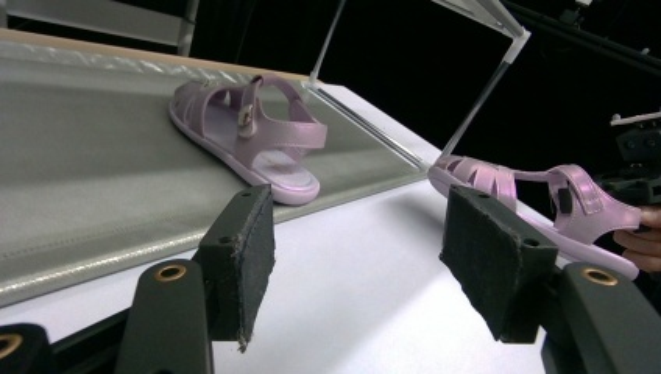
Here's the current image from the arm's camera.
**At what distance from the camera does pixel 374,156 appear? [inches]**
~16.8 in.

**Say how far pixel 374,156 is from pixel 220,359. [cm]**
~31.4 cm.

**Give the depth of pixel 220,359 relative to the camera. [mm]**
~155 mm.

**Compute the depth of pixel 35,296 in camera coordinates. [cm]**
~14.3 cm.

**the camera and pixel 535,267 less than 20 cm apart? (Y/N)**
Y.

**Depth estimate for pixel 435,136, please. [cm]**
~125.1 cm.

